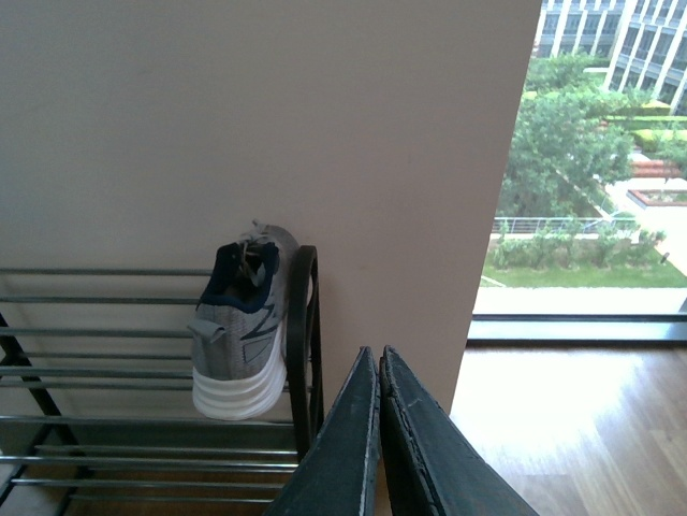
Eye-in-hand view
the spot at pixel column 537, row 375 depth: 110 cm
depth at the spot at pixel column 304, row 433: 47 cm
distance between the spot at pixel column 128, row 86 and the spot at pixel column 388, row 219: 34 cm
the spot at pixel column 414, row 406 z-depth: 8 cm
